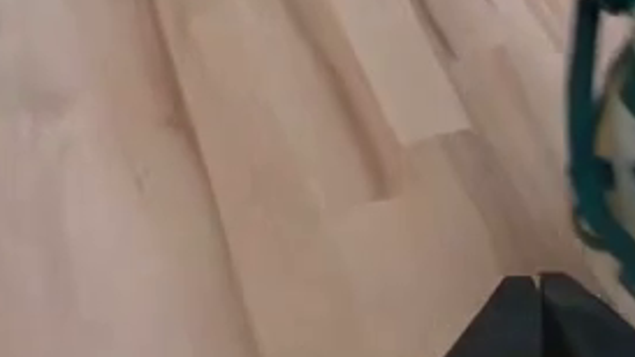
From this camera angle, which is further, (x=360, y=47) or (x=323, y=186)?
(x=360, y=47)

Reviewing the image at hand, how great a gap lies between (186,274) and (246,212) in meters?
0.04

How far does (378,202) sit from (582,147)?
0.13 m

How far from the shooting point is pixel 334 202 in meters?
0.36

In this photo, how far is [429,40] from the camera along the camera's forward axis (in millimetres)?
426

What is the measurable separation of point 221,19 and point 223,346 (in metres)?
0.19

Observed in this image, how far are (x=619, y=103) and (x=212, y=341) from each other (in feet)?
0.63

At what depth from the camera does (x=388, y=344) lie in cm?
32.2

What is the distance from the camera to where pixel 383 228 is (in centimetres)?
35.5

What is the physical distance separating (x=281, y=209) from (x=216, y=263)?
0.04m

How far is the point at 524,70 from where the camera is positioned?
411 millimetres

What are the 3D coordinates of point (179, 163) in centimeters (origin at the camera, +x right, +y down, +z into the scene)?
(-6.3, -0.7, 37.9)

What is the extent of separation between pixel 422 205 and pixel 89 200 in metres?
0.15

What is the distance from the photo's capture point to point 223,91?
405 mm

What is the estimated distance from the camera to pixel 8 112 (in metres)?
0.40

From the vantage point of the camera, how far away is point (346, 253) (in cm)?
34.8

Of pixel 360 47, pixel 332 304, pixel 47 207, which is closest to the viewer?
pixel 332 304

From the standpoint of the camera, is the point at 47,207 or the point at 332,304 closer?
the point at 332,304

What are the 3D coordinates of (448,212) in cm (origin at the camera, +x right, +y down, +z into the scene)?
(6.4, 1.6, 35.9)

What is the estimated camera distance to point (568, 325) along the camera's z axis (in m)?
0.08

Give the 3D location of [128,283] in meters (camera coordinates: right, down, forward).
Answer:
(-0.078, 0.045, 0.343)

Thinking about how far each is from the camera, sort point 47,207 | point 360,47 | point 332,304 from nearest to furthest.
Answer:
point 332,304, point 47,207, point 360,47

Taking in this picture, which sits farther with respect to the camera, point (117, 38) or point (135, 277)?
point (117, 38)
